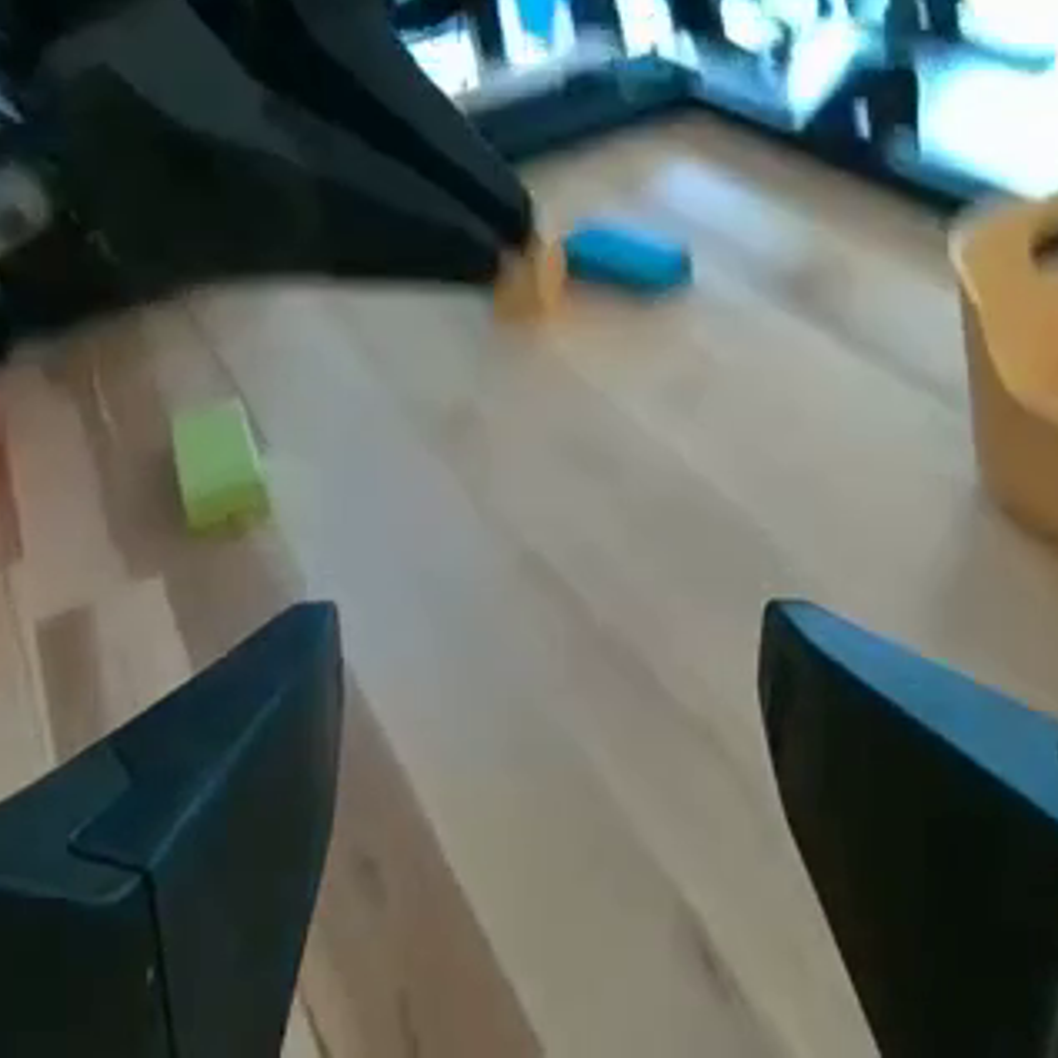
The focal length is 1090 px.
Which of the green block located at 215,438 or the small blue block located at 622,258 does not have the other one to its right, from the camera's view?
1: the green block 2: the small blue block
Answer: 2
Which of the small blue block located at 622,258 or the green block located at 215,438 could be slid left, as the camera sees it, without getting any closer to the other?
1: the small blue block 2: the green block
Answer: 2
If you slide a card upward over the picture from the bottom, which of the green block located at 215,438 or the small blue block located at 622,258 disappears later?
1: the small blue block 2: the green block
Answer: 1
